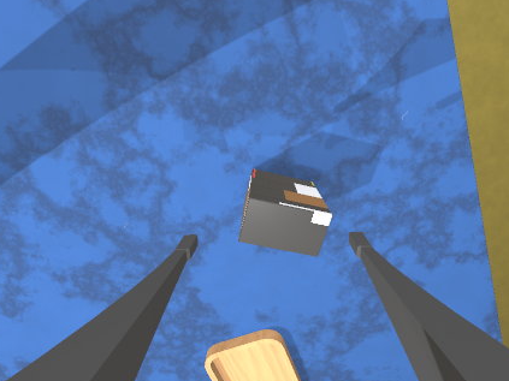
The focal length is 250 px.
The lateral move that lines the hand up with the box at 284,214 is 10 mm right.
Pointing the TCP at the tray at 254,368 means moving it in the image down.
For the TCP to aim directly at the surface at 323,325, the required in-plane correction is 73 mm right and 228 mm down.
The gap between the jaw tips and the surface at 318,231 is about 74 mm.
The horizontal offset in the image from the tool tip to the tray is 26 mm left.
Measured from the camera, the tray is 370 mm away.
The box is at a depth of 209 mm.
